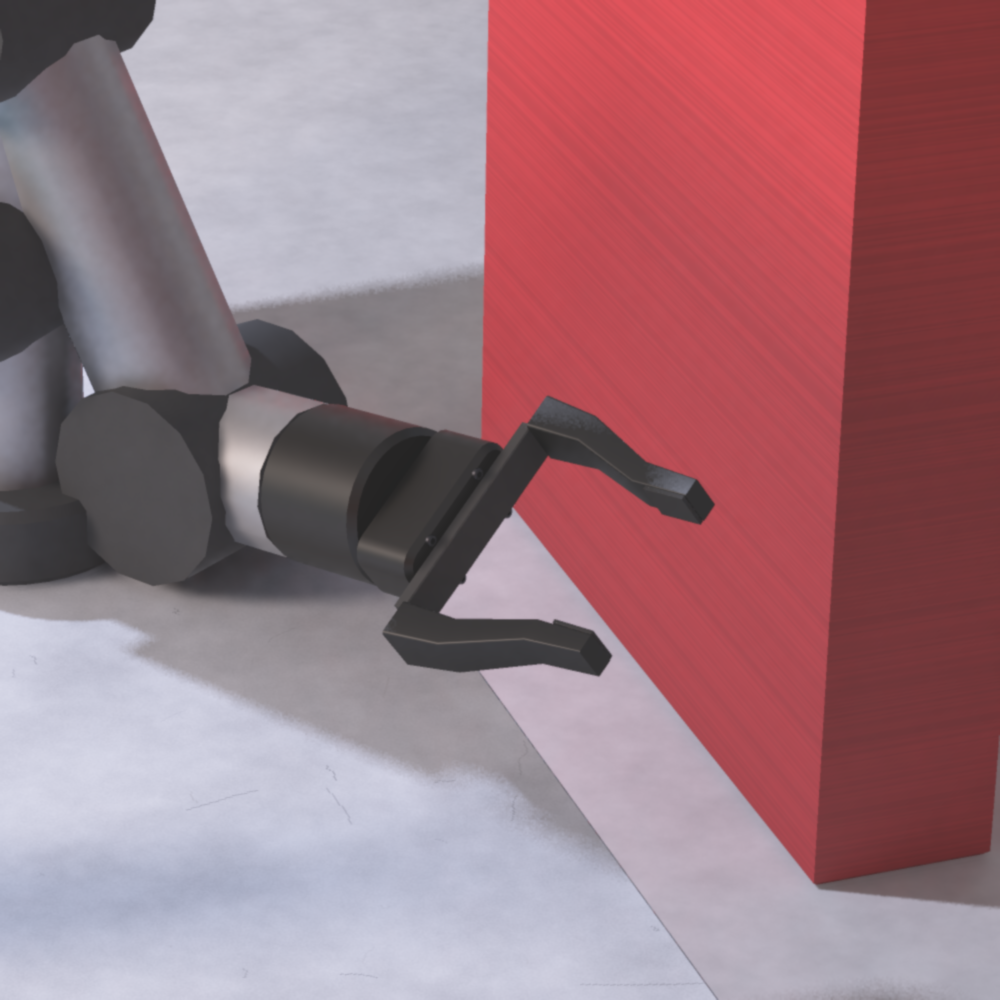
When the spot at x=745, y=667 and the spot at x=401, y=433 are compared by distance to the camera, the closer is the spot at x=401, y=433.
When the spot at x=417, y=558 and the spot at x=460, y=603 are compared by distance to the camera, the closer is the spot at x=417, y=558.
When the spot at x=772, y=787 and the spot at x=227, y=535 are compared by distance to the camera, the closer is the spot at x=227, y=535.
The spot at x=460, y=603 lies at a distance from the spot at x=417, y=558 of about 5.1 feet.
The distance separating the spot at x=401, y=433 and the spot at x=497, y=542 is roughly 5.3 feet.
